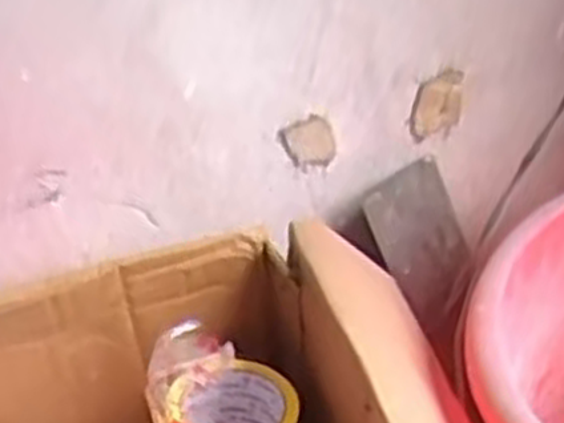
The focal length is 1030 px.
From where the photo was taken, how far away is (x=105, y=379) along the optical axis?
0.808 m

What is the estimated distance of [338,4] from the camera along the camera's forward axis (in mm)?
782

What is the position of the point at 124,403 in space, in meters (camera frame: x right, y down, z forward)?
(-0.128, 0.157, 0.826)

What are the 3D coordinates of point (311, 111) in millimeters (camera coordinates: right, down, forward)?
(24, -77, 813)

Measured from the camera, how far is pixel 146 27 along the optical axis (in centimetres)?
72.5

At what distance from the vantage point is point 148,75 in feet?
2.445

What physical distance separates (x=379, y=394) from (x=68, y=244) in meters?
0.290

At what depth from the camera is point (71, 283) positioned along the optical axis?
739 mm

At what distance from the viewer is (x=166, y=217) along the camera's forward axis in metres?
0.816

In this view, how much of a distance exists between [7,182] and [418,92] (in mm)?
327

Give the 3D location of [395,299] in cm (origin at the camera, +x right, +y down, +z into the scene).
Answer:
(8.8, 6.8, 78.1)

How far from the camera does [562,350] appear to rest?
88.0cm

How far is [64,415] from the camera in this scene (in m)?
0.818

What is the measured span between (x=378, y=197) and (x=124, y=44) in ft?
0.816

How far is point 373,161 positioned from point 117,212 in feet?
0.706

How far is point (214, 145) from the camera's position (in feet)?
2.613
